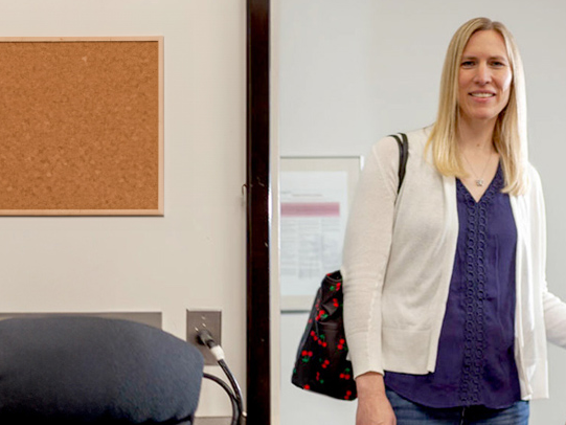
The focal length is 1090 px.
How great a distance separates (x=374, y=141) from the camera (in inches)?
141

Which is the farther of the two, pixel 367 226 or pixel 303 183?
pixel 303 183

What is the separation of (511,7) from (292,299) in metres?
1.22

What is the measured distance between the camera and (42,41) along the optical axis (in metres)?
2.41

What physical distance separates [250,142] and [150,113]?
0.23 m

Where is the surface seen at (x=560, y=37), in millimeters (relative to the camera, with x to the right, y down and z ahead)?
(937, -595, 3621)

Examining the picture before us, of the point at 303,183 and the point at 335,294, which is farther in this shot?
the point at 303,183

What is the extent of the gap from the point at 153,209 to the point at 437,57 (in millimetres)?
1536

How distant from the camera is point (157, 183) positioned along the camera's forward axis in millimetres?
2393

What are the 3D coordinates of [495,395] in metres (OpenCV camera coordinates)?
(0.42, 0.36, 2.13)

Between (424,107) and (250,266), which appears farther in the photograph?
(424,107)

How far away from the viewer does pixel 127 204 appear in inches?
94.5

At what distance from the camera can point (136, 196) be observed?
2.40 meters

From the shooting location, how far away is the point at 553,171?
3619mm

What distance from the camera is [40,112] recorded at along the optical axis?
2415mm

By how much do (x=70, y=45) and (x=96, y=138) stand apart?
21cm

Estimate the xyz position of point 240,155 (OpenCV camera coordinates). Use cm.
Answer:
(-9, -12, 238)

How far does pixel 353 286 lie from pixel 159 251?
475 millimetres

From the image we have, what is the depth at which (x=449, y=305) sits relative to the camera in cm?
212

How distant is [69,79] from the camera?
2.42m

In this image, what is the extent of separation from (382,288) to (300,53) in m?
1.59
